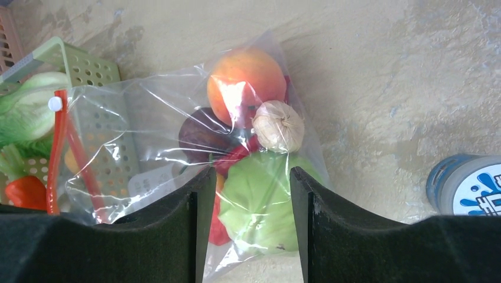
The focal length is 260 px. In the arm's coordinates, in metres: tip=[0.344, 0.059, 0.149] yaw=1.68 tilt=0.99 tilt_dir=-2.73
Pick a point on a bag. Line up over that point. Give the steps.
Bag: at (214, 114)
Spot straight below the gripper: (307, 162)
Gap right in the image ≈ -0.078 m
Gap up in the image ≈ 0.049 m
Image right, in the arm's axes = (cos(yaw), sin(yaw)) = (cos(1.68), sin(1.68)) = (-0.109, 0.994)
Image up, in the arm's axes = (-sin(yaw), cos(yaw)) = (-0.994, -0.109)
Move = gap right × image right + gap up × image up = -0.078 × (-0.109, 0.994) + 0.049 × (-0.994, -0.109) = (-0.040, -0.083) m
Goal = tip + move = (0.344, 0.059) + (-0.040, -0.083) = (0.304, -0.024) m
Length of the move = √((-0.040)² + (-0.083)²) = 0.092 m
Lined up before the move (within 0.02 m)? 0.092 ≥ 0.02, so no
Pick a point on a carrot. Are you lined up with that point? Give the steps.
Carrot: at (25, 188)
Spot straight below the gripper: (307, 162)
Gap right in the image ≈ -0.394 m
Gap up in the image ≈ -0.040 m
Image right, in the arm's axes = (cos(yaw), sin(yaw)) = (cos(1.68), sin(1.68)) = (-0.109, 0.994)
Image up, in the arm's axes = (-sin(yaw), cos(yaw)) = (-0.994, -0.109)
Move = gap right × image right + gap up × image up = -0.394 × (-0.109, 0.994) + (-0.040) × (-0.994, -0.109) = (0.083, -0.387) m
Goal = tip + move = (0.344, 0.059) + (0.083, -0.387) = (0.427, -0.328) m
Length of the move = √(0.083² + (-0.387)²) = 0.396 m
Lined up (within 0.02 m)? 0.396 ≥ 0.02, so no
